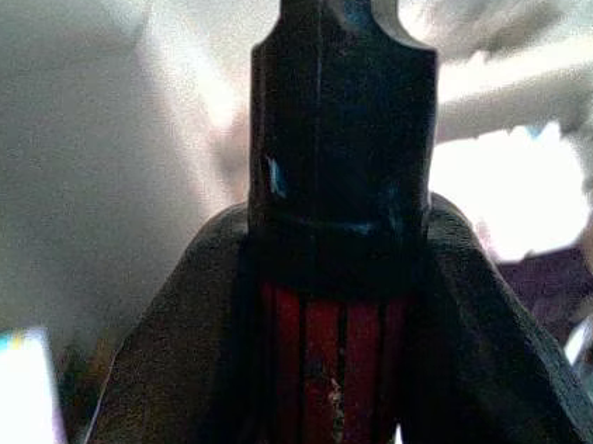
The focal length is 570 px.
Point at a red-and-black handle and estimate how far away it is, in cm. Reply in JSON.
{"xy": [343, 86], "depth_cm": 6.1}
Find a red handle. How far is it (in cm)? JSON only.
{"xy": [330, 420], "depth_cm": 7.2}
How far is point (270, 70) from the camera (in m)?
0.066
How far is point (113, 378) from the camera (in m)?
0.061
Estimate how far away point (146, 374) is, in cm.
6.0
